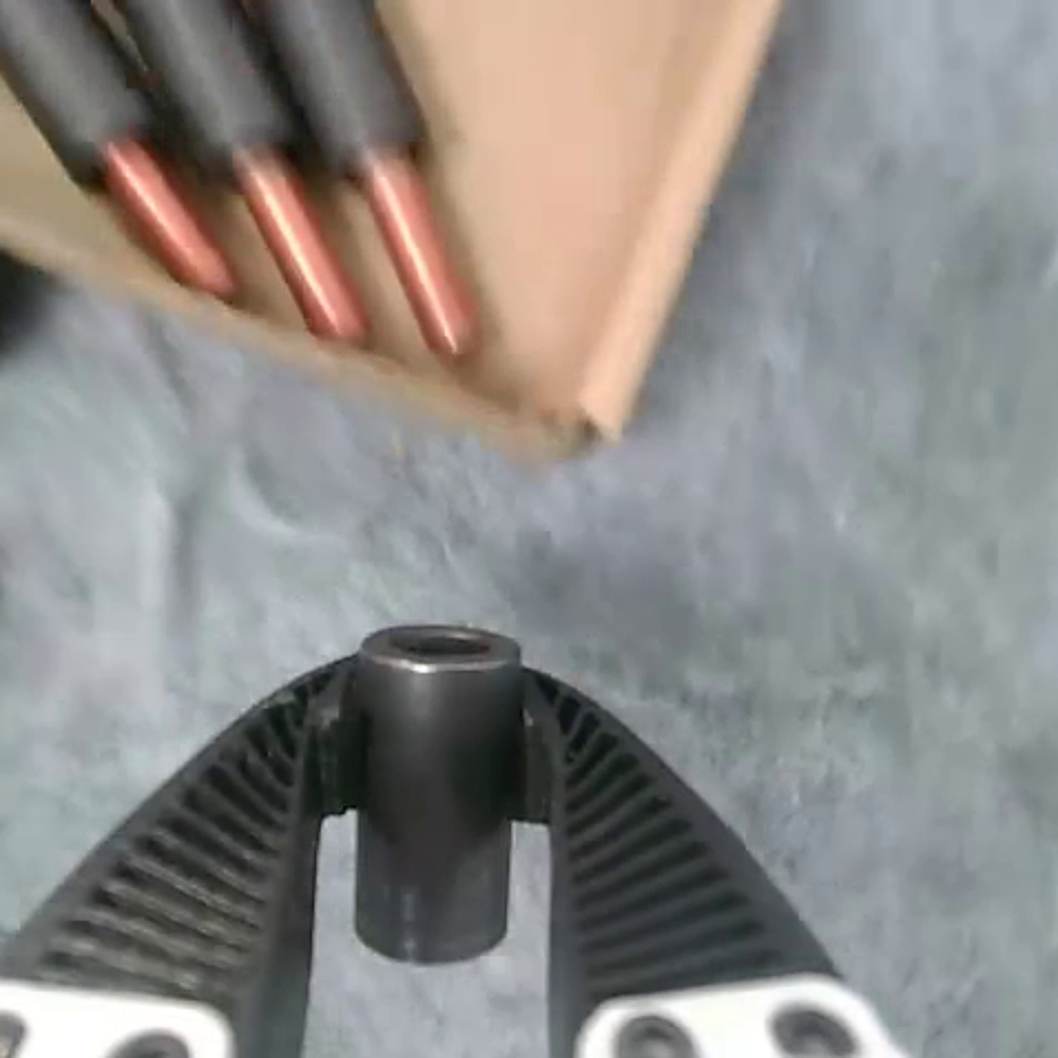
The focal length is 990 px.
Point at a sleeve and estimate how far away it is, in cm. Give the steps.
Position in the image: (439, 826)
Opposite edges: (344, 790), (525, 799)
Apparent size = √((525 - 344)² + (799 - 790)²) = 181 px
Physical size ≈ 2.1 cm
Distance = focal length × physical size / apparent size = 990 × 2.1 / 181 = 11.5 cm
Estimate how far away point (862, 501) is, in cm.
16.2
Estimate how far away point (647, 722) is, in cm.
15.6
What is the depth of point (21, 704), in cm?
15.0
